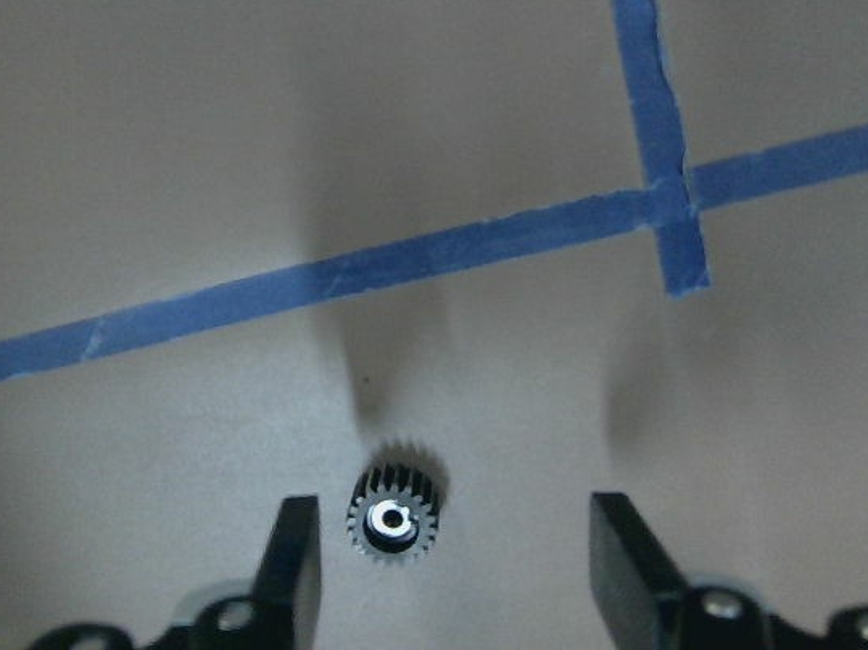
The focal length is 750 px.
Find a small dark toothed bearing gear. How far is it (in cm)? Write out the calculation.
Pixel: (396, 504)
Opposite edges: (379, 558), (410, 467)
Apparent span = √((410 − 379)² + (558 − 467)²) = 96 px
Actual span ≈ 2.3 cm
Distance from the camera = focal length × actual span ÷ apparent span = 750 × 2.3 ÷ 96 = 18.0 cm
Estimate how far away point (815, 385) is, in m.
0.171
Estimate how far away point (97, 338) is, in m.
0.183
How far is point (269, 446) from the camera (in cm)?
18.4
